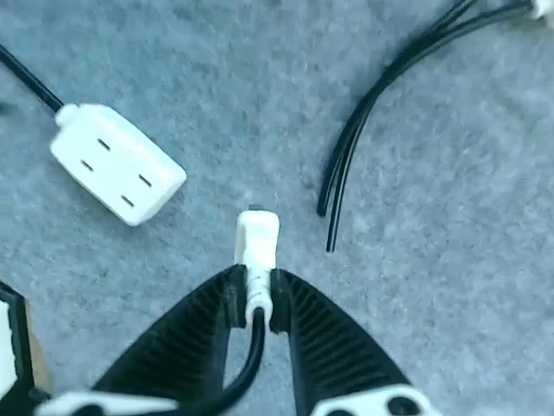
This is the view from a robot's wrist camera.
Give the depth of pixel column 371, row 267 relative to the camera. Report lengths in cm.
19.1cm
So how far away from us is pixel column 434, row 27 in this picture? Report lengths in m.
0.159m
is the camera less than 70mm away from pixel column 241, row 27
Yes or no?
no
